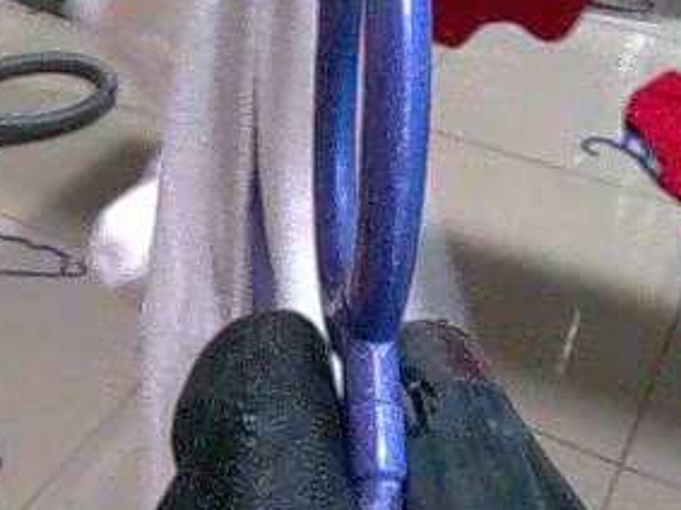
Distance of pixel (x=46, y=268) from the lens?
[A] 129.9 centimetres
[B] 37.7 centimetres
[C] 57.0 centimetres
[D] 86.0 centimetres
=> A
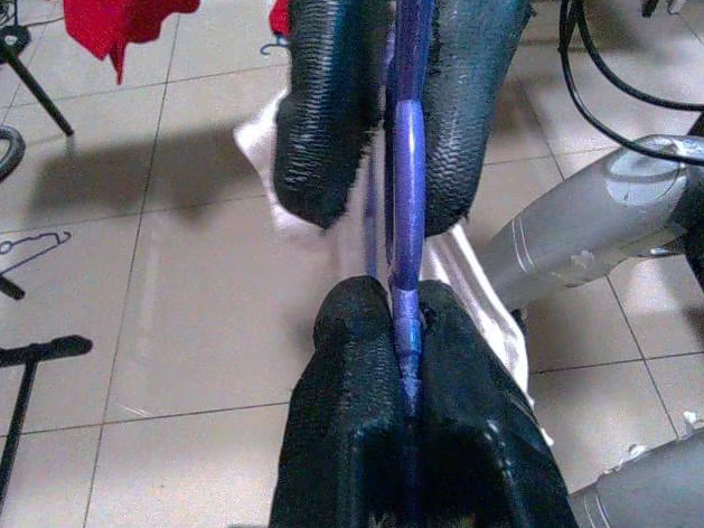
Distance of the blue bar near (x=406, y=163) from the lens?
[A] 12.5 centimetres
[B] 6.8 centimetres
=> B
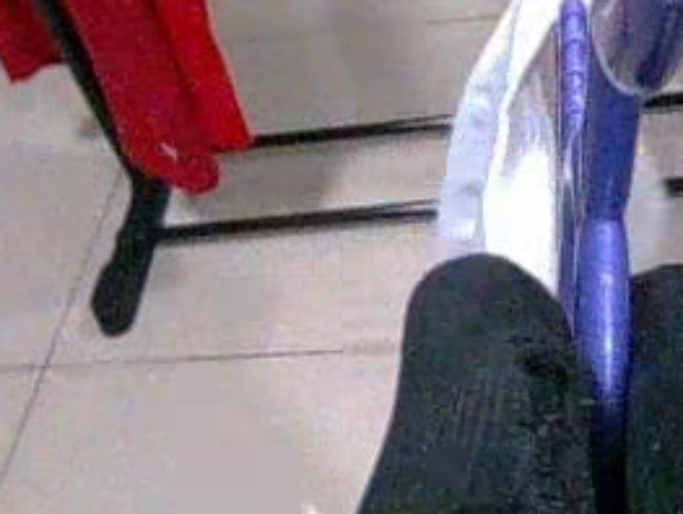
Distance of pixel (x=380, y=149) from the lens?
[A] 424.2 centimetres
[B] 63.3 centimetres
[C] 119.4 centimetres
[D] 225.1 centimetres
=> C
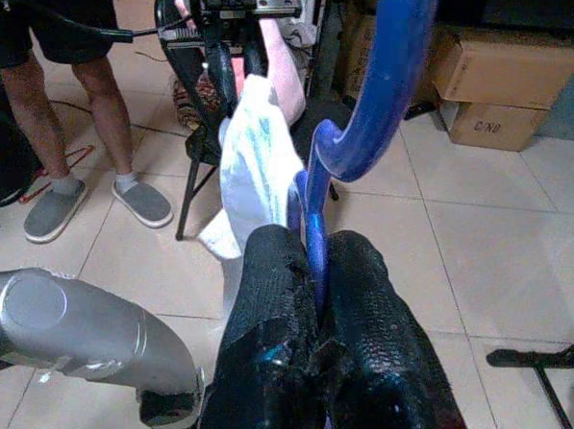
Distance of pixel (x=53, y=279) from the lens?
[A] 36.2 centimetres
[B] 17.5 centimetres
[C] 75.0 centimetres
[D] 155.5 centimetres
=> A
